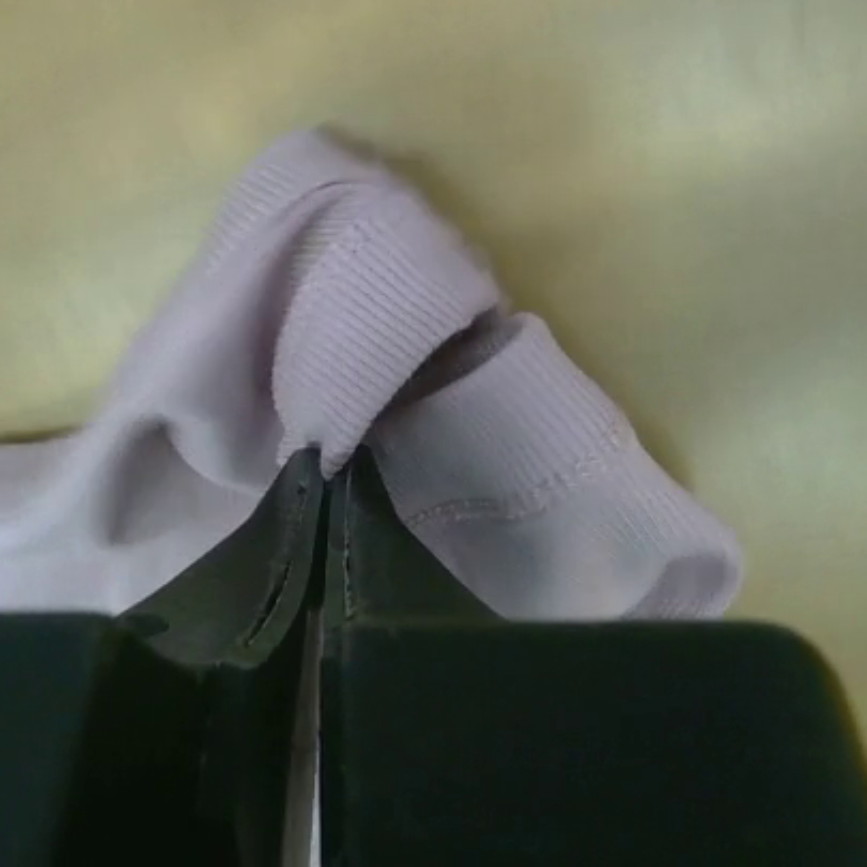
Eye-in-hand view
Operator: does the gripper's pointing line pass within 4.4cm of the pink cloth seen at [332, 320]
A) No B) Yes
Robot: B)
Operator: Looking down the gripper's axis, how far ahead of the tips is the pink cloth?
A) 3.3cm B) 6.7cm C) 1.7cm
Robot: C)
